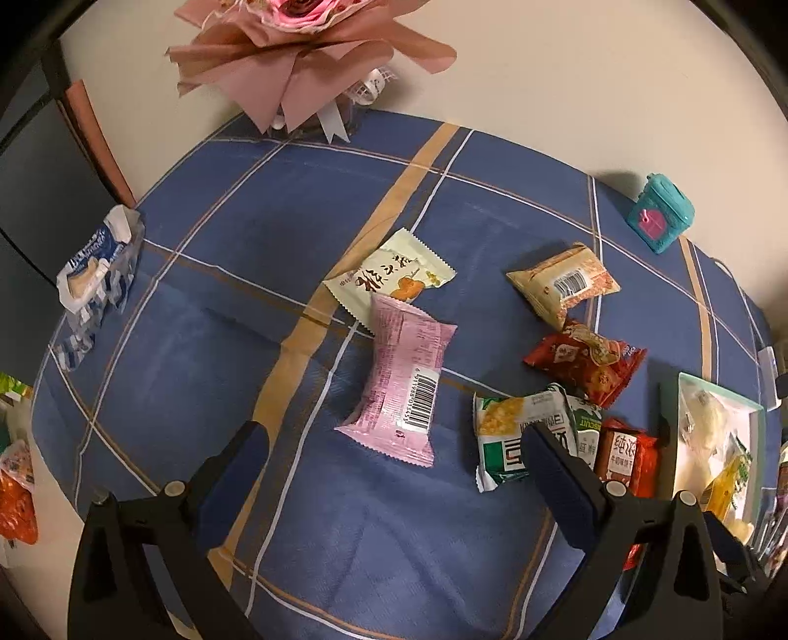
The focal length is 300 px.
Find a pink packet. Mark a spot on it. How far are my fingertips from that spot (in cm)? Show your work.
Where the fingertips would meet: at (391, 417), depth ≈ 13.1 cm
Pink packet: at (402, 379), depth ≈ 18.3 cm
Ahead = object depth - fingertip depth = 18.3 - 13.1 = 5.2 cm
Right of the fingertips ≈ 0.6 cm
Down from the fingertips ≈ -1.0 cm
Straight-line distance = √(ahead² + right² + down²) = √(5.2² + 0.6² + (-1.0)²) = 5.3 cm
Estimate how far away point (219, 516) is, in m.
0.063
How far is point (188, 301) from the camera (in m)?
0.243
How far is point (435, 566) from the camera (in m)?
0.163
